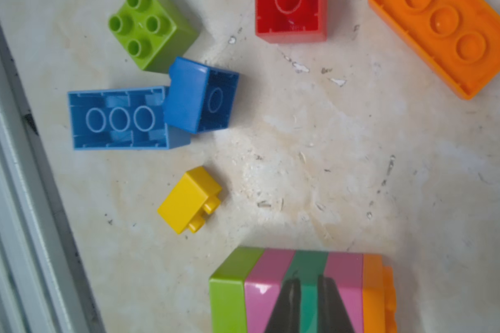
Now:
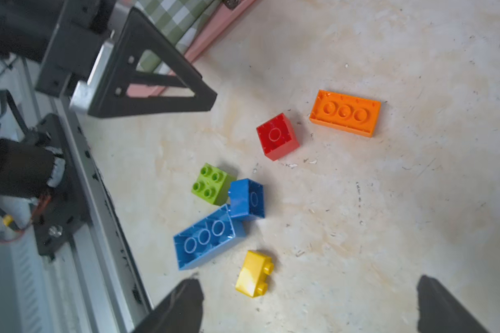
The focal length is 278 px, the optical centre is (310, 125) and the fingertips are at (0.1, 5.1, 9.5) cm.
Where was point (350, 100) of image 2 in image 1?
[467, 1]
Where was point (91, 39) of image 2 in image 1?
out of view
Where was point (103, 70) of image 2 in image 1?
out of view
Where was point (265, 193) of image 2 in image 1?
[240, 89]
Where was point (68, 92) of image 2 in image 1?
out of view
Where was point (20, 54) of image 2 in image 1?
out of view
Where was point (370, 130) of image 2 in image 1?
[468, 87]
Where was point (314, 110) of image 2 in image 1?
out of view
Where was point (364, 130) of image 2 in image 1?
[458, 82]
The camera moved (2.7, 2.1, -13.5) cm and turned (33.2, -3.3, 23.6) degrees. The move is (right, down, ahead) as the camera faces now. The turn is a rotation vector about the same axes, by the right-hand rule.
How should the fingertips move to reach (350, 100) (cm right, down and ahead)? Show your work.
In image 1: (467, 1)
Lens distortion: small
Without the rotation = (467, 1) rotated by (-33.2, 3.3, -23.6) degrees = (441, 115)
Shift in x = 441 − 350 = 91 px
Pixels from centre = 441 − 310 = 131 px
Depth = (focal length × move right − pixels from centre × move ahead) ÷ shift = (278 × 2.7 − 131 × (-13.5)) ÷ 91 = (750.6 − (-1768.5)) ÷ 91 = 2519.1 ÷ 91 = 27.7 cm
Right of the camera ≈ 4.0 cm
Down from the camera ≈ -2.3 cm
From the fingertips = (right, down, depth) − fingertips = (4.0, -2.3, 27.7) − (0.1, 5.1, 9.5) = (3.9, -7.4, 18.2) cm
Would the fingertips close on that exact spot? no
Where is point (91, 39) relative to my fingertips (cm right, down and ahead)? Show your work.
In image 1: out of view, so can't triangulate
Estimated depth ≈ 16.5 cm
Right of the camera ≈ -13.0 cm
Down from the camera ≈ -4.8 cm
From the fingertips = (right, down, depth) − fingertips = (-13.0, -4.8, 16.5) − (0.1, 5.1, 9.5) = (-13.1, -9.9, 7.0) cm
Would the fingertips close on that exact spot? no
